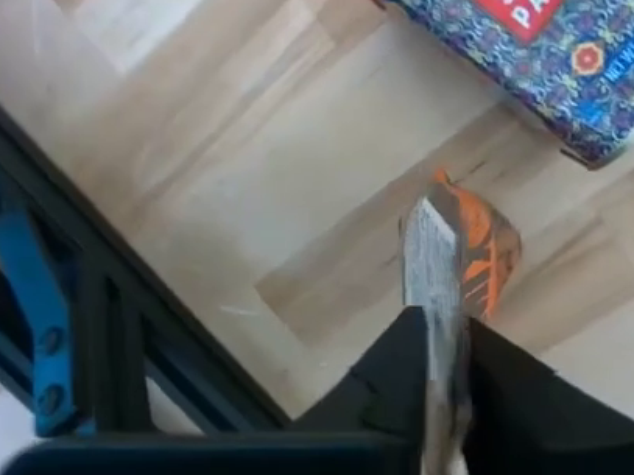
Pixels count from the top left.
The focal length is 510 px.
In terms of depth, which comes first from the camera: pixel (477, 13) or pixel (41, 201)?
pixel (477, 13)
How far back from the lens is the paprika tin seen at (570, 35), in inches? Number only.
4.5
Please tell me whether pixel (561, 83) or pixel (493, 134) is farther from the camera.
pixel (493, 134)
